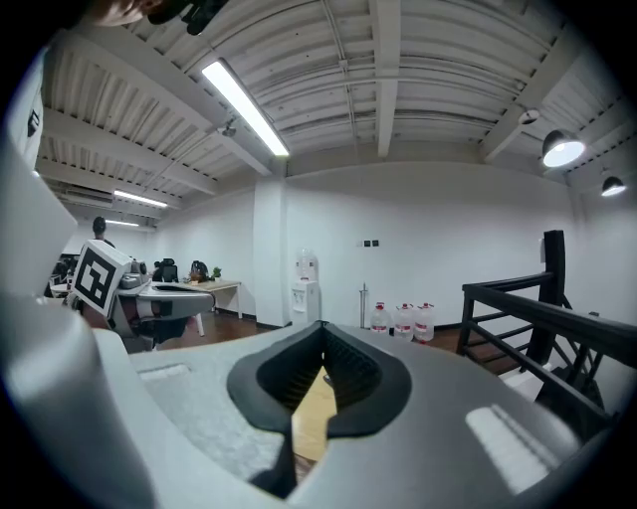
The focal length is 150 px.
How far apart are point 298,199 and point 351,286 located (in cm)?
151.5

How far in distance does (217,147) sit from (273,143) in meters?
1.335

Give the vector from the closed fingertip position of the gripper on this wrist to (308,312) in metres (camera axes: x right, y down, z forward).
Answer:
(-0.164, 0.702, 1.721)

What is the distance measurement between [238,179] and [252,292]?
2209mm

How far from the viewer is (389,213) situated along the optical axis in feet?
6.188

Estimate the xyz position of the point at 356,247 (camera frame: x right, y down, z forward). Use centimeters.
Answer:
(47.6, -8.3, 199.7)

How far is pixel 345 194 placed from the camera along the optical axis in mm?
2042

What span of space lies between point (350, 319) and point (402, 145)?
2.622 m

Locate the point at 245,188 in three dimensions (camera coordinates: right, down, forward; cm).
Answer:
(-143.4, -122.3, 253.0)

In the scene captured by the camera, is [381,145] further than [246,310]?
No

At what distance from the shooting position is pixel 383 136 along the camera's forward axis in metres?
1.436

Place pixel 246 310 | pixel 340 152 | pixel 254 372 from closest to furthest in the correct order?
pixel 254 372 → pixel 340 152 → pixel 246 310

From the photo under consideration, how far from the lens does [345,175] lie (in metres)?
2.037

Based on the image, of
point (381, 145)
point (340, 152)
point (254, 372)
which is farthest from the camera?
point (340, 152)

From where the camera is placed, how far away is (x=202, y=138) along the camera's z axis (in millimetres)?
1442

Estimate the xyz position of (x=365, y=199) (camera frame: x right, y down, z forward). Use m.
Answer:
(0.612, -0.747, 1.971)

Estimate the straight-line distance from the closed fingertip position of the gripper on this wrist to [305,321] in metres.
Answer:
1.899

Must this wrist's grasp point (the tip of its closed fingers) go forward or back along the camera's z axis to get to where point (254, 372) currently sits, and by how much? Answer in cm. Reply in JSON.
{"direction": "back", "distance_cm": 5.4}

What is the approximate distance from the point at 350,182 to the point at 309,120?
0.990 m

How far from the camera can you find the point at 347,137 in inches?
70.78

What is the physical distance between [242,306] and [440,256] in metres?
3.268

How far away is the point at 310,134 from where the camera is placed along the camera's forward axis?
1.736m

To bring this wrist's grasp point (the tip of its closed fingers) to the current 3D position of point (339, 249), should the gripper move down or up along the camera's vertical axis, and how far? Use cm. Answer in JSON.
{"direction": "up", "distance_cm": 11.0}

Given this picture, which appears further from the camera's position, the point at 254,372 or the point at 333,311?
the point at 333,311

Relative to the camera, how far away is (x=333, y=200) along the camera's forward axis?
2084mm

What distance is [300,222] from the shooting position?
220.2cm
